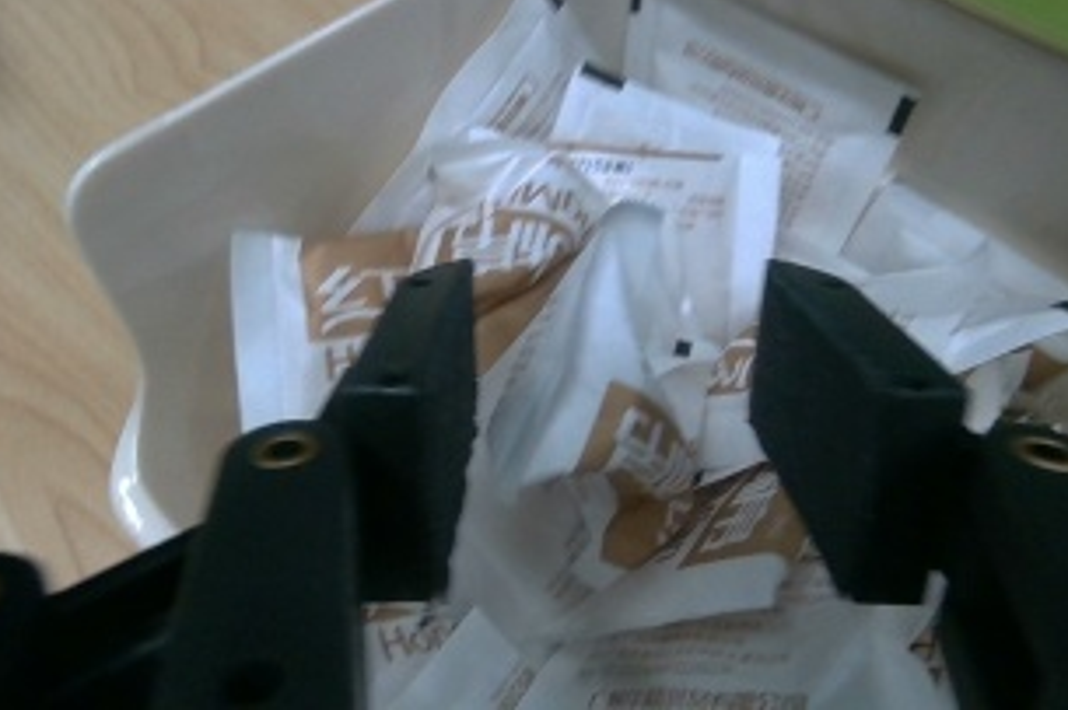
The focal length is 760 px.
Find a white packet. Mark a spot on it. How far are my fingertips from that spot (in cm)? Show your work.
Where the fingertips would meet: at (601, 334), depth ~ 11.2 cm
White packet: at (709, 54), depth ~ 17.5 cm
Forward = object depth - fingertip depth = 17.5 - 11.2 = 6.3 cm
Right of the fingertips ~ 3.0 cm
Down from the fingertips ~ -6.1 cm
Total distance = sqrt(forward**2 + right**2 + down**2) = sqrt(6.3**2 + 3.0**2 + (-6.1)**2) = 9.3 cm
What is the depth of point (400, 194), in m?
0.148
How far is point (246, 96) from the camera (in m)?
0.119
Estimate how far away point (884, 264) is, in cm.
16.9
